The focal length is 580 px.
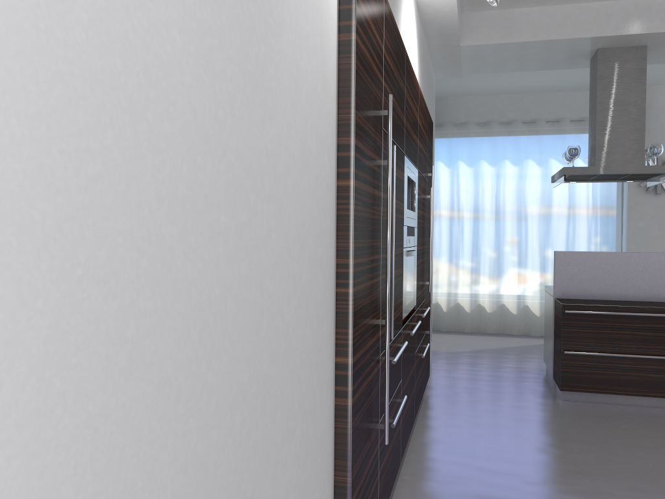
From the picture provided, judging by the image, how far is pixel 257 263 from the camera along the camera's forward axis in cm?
126

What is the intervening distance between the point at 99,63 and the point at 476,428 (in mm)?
4138

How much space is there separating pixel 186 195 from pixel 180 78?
0.61ft

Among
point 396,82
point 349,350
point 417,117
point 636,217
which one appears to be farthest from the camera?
point 636,217

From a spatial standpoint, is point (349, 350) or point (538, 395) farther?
point (538, 395)

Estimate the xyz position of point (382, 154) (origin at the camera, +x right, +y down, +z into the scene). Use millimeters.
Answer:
(222, -419, 2538)

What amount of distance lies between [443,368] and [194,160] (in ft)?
18.5

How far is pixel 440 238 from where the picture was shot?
8621 mm

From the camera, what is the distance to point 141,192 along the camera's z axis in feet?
2.69

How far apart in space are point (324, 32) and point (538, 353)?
20.3 feet

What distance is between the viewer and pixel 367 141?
7.12 feet

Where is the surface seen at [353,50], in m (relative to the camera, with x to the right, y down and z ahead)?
(0.07, -0.67, 1.94)

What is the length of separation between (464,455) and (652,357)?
2.12 metres

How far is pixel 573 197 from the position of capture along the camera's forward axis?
8165 millimetres

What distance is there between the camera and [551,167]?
27.0 feet

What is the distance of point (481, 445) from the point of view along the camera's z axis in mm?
3951

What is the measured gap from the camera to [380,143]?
246 cm

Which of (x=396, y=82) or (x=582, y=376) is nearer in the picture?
(x=396, y=82)

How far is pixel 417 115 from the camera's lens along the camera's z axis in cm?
397

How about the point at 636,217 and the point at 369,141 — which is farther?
the point at 636,217

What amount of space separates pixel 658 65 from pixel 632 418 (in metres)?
4.49

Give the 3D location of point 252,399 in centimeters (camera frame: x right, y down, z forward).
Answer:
(-17, 32, 125)

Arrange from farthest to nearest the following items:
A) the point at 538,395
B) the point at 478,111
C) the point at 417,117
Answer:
the point at 478,111
the point at 538,395
the point at 417,117
